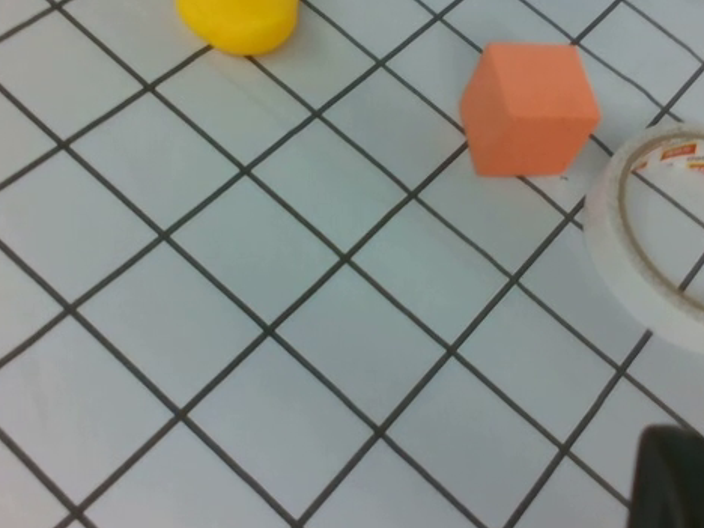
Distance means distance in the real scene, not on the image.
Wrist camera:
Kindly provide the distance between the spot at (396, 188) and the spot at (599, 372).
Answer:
The distance is about 3.9 inches.
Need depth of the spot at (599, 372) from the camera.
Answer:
12.8 inches or so.
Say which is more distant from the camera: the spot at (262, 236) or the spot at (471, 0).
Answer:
The spot at (471, 0) is deeper.
